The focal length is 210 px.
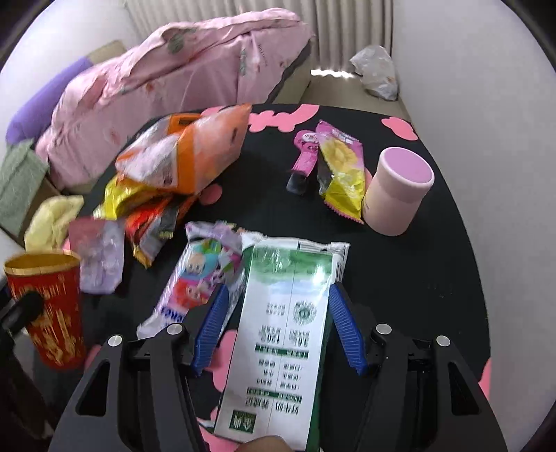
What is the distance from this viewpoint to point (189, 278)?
14.0 cm

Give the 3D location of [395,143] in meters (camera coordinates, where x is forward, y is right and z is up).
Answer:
(0.264, 0.173, 0.133)

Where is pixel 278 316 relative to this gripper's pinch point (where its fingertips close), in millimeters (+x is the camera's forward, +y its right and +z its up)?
(-10, -1, -12)

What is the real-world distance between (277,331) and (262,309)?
0.61 inches

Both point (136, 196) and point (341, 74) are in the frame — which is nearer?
point (136, 196)

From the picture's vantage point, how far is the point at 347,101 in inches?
49.11

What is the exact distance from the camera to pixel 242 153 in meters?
0.26

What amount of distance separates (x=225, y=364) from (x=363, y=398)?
0.10 meters

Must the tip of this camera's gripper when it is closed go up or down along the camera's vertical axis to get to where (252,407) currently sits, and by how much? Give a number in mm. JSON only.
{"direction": "down", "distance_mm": 62}

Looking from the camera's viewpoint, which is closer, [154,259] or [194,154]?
[194,154]

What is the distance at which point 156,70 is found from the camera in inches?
13.25

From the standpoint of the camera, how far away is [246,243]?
163 mm

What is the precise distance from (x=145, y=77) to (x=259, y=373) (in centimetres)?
62.6

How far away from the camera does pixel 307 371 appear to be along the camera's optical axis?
10.3 centimetres

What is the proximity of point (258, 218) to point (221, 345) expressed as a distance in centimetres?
11.6

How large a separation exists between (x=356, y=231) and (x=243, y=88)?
48.1 cm

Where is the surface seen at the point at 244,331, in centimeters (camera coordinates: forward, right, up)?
(12.0, -2.0, -5.9)

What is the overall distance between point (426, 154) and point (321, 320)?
29.5 centimetres

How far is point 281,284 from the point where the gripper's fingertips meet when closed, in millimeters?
9

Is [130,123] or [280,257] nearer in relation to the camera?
[280,257]

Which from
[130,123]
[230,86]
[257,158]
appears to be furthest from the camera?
[130,123]

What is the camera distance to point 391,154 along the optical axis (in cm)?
14.8

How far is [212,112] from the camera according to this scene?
0.33 meters

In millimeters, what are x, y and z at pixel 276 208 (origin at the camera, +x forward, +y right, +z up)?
(205, -2, 24)

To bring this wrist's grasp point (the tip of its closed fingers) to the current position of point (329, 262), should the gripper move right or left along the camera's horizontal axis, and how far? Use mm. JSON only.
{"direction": "right", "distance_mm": 32}

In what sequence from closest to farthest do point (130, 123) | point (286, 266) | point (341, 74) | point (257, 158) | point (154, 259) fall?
point (286, 266) < point (154, 259) < point (257, 158) < point (130, 123) < point (341, 74)

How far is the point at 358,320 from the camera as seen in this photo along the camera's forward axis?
81 mm
